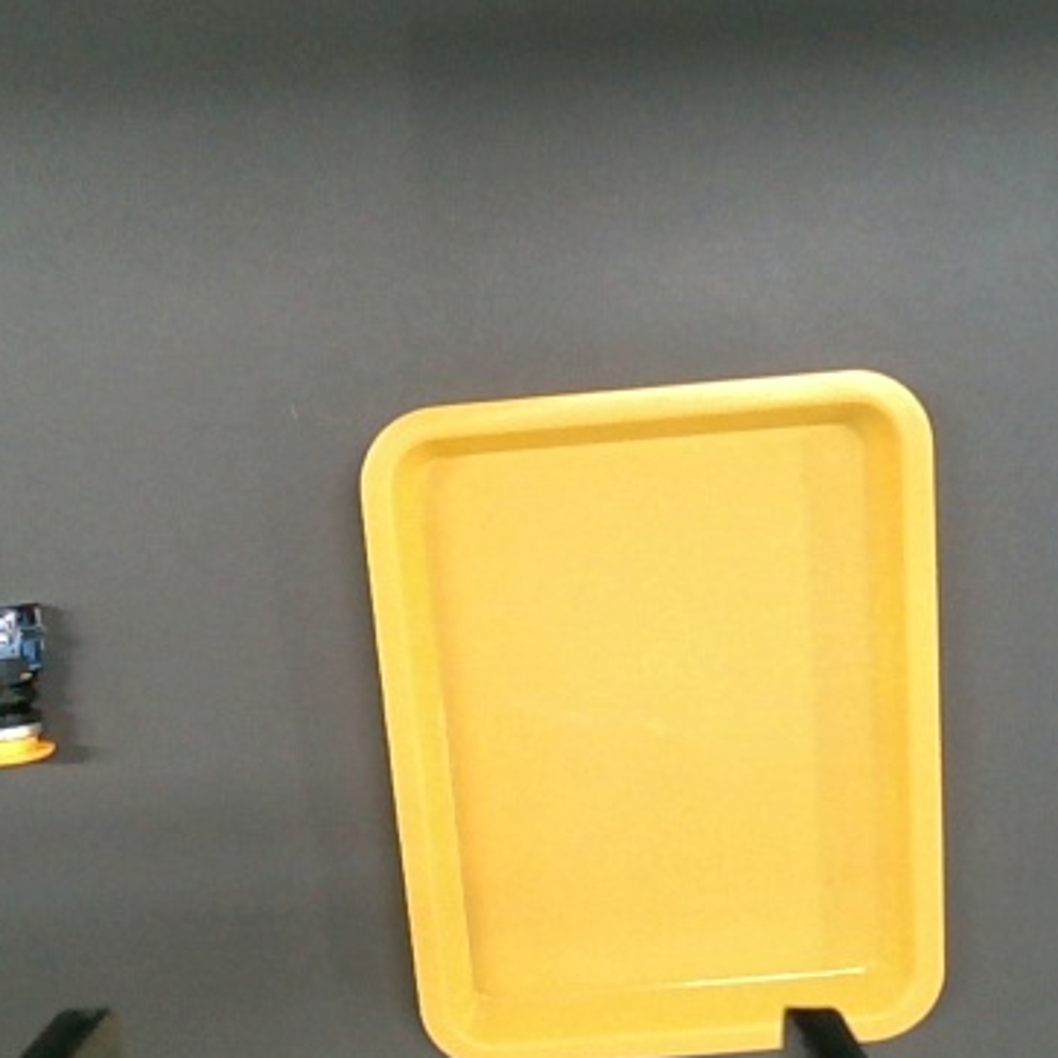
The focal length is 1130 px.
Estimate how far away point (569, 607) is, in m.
0.562
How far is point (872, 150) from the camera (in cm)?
52.3
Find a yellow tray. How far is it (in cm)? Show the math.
Pixel: (654, 601)
Endpoints: (640, 392), (696, 1054)
Apparent span = sqrt((696 - 640)**2 + (1054 - 392)**2) = 664 px
True span ~ 33.3 cm
Depth = focal length * true span / apparent span = 1130 * 33.3 / 664 = 56.7 cm
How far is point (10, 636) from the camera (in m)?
0.549
